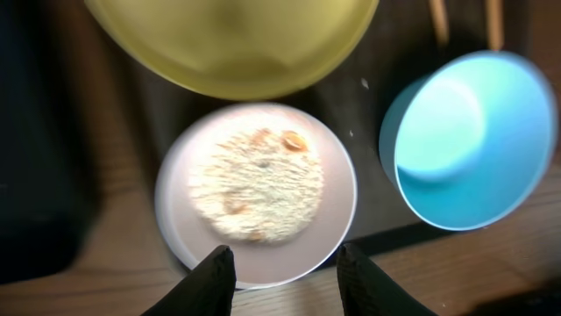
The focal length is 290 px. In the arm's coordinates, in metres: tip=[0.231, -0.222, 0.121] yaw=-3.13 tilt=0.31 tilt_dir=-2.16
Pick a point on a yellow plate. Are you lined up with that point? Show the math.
Yellow plate: pixel (242, 49)
Going straight down, the gripper lands at: (253, 174)
Offset right in the picture ≈ -0.006 m
Offset up in the picture ≈ 0.086 m
Picture right, in the arm's axes = (cos(yaw), sin(yaw)) = (cos(-3.13), sin(-3.13)) = (-1.000, -0.012)
Picture up, in the arm's axes = (-sin(yaw), cos(yaw)) = (0.012, -1.000)
Move = offset right × picture right + offset up × picture up = -0.006 × (-1.000, -0.012) + 0.086 × (0.012, -1.000) = (0.007, -0.086) m
New position = tip + move = (0.231, -0.222) + (0.007, -0.086) = (0.238, -0.308) m
Length of the move = √(0.007² + (-0.086)²) = 0.086 m
Lined up (within 0.02 m)? 0.086 ≥ 0.02, so no
